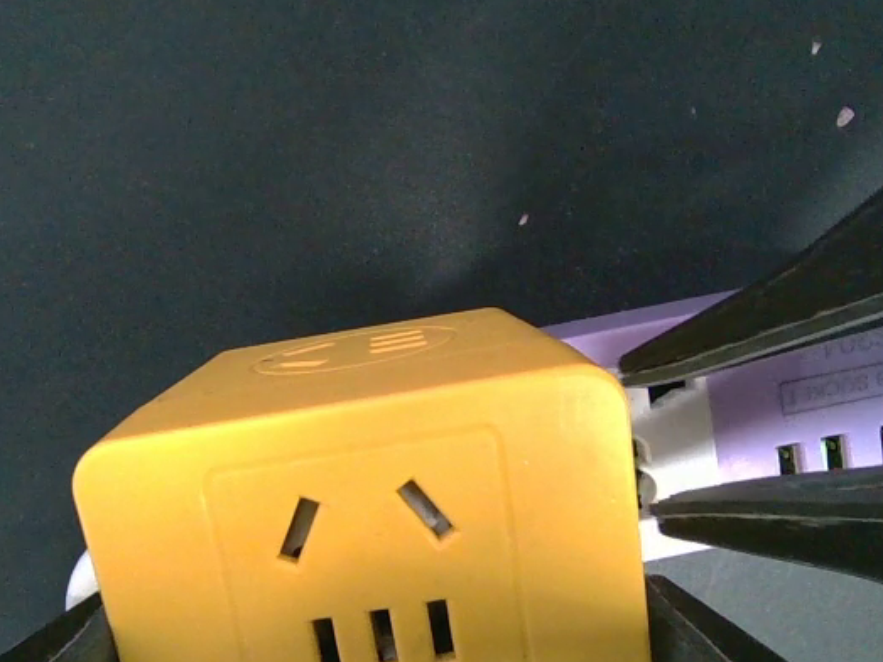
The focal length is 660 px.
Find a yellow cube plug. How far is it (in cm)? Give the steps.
Location: (380, 541)
Edges: (101, 584), (639, 537)
Span in pixels = sqrt((639 - 101)^2 + (584 - 537)^2) = 540 px
True span: about 5.8 cm
Distance = focal length * true span / span in pixels = 660 * 5.8 / 540 = 7.1 cm
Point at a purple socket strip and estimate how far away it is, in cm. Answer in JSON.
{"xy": [833, 399], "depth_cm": 13.2}
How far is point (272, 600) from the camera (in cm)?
7.0
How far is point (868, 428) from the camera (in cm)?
13.3
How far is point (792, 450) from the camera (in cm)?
13.4
